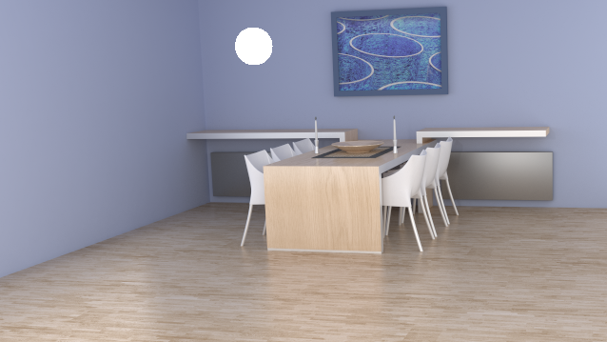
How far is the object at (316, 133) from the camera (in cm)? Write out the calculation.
Endpoints: (315, 117), (316, 154)
Real size ≈ 34.8 cm
Size in pixels = sqrt((316 - 315)^2 + (154 - 117)^2) = 37 px
Focal length ≈ 840 px
Depth = focal length * real size / size in pixels = 840 * 34.8 / 37 = 790.1 cm
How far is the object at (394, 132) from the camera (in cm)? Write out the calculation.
Endpoints: (394, 116), (394, 153)
Real size ≈ 33.7 cm
Size in pixels = 153 - 116 = 37 px
Depth = focal length * real size / size in pixels = 840 * 33.7 / 37 = 765.1 cm
